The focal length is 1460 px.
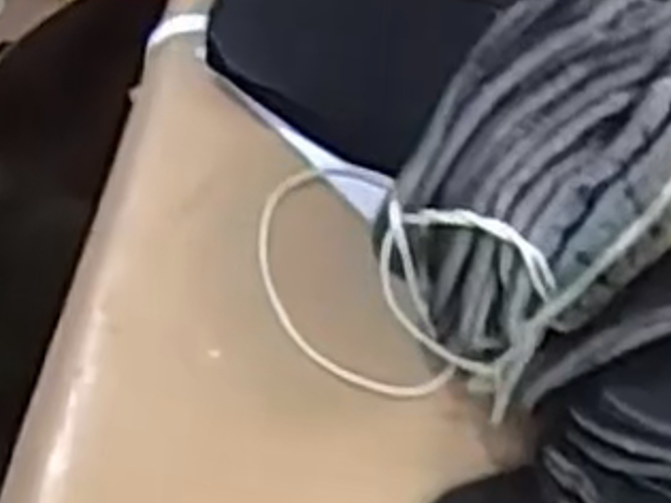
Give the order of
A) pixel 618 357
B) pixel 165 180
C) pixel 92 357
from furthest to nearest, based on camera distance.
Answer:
1. pixel 165 180
2. pixel 92 357
3. pixel 618 357

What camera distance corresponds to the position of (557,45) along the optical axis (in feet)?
1.382

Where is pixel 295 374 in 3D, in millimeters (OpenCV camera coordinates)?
(-13, 40, 475)

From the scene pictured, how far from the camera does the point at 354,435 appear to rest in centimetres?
46.6

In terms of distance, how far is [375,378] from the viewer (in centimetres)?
47.4

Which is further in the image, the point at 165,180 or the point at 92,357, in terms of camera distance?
the point at 165,180

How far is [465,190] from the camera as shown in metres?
0.431

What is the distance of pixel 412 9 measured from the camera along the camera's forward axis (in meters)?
0.547

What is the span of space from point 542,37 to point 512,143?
32 millimetres

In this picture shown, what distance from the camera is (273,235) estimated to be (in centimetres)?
50.1

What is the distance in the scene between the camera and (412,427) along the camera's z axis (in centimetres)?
46.7

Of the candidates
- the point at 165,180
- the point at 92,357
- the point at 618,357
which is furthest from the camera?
the point at 165,180

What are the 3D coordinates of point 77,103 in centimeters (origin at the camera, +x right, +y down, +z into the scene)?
(-13.8, -7.9, 77.5)

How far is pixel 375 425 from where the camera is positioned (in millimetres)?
468

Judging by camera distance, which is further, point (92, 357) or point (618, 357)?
point (92, 357)

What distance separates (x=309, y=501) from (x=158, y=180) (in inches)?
5.10

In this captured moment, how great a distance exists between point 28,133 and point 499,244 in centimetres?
45.5

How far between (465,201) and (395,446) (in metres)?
0.086

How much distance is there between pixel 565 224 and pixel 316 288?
0.096 m

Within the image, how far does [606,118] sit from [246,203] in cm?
14.0

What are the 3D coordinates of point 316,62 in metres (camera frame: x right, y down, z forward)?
(-0.007, -0.068, 0.527)

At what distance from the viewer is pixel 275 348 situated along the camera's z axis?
47.9 cm
